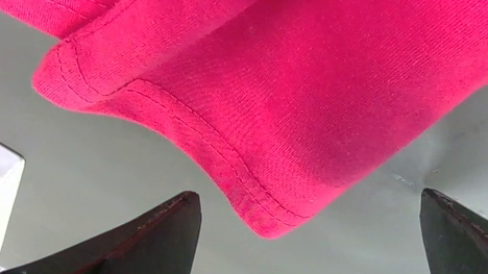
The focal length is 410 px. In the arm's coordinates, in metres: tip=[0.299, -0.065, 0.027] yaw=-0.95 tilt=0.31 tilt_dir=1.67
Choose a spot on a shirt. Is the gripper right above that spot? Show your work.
Shirt: pixel (269, 209)
Spot straight below the gripper: (308, 199)
Error right in the image ≈ -0.007 m
Error up in the image ≈ 0.010 m (as if seen from straight overhead; perspective puts the point's pixel below the landing spot)
Image right, in the arm's axes = (cos(yaw), sin(yaw)) = (cos(-0.95), sin(-0.95)) = (0.582, -0.813)
Image up, in the arm's axes = (-sin(yaw), cos(yaw)) = (0.813, 0.582)
Move = error right * image right + error up * image up = -0.007 * (0.582, -0.813) + 0.010 * (0.813, 0.582) = (0.004, 0.012) m
Goal = tip + move = (0.299, -0.065) + (0.004, 0.012) = (0.303, -0.053) m
Length of the move = sqrt(0.004^2 + 0.012^2) = 0.013 m
Lined up (within 0.02 m)? 0.013 < 0.02, so yes
